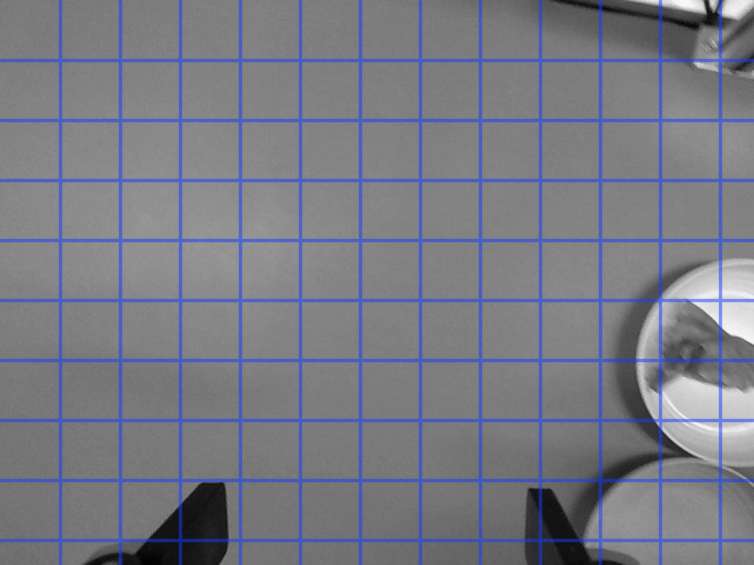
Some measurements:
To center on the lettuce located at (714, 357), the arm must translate right.
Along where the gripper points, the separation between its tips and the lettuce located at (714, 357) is 31.3 centimetres.
